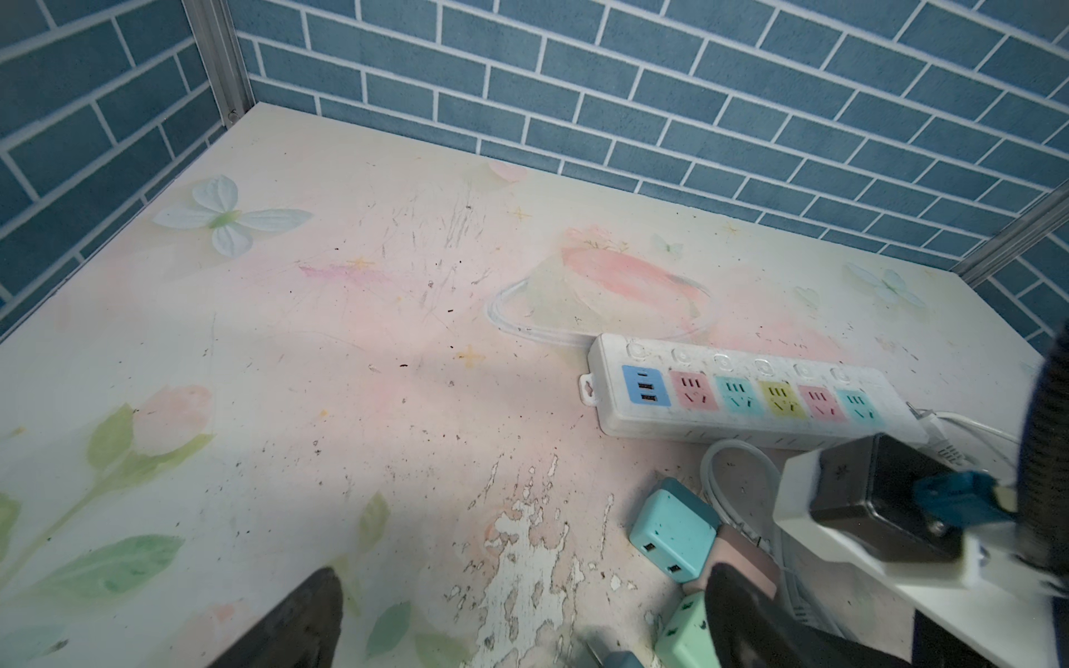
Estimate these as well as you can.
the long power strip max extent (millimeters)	320
